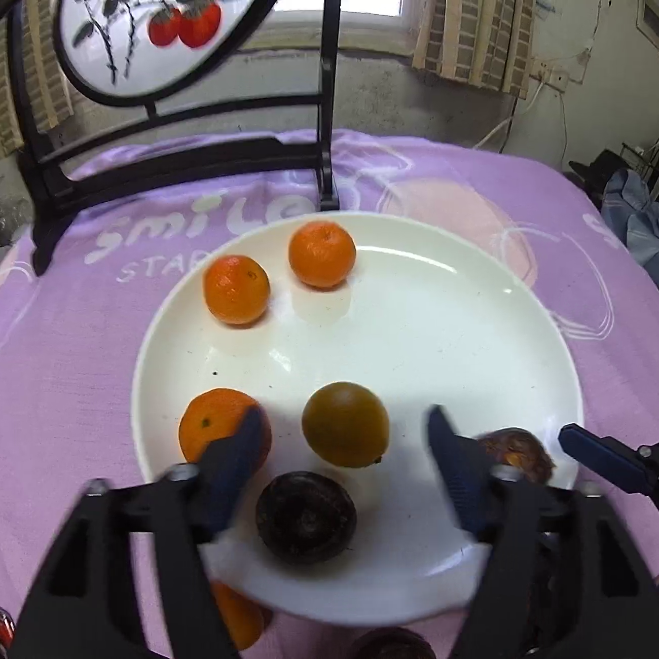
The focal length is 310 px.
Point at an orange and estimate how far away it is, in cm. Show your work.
Pixel: (321, 248)
Endpoints: (321, 220), (321, 288)
Apparent size = 288 - 220 = 68 px
Actual size ≈ 4.6 cm
Distance from the camera = focal length * actual size / apparent size = 310 * 4.6 / 68 = 21.0 cm
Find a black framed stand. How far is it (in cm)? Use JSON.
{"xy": [214, 158], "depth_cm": 26.1}
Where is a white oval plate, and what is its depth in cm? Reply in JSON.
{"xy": [428, 321], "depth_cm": 20.8}
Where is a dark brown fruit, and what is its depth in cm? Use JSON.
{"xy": [304, 513], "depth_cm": 11.2}
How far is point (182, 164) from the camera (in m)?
0.258
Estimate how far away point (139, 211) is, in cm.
26.7
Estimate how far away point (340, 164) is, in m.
0.335
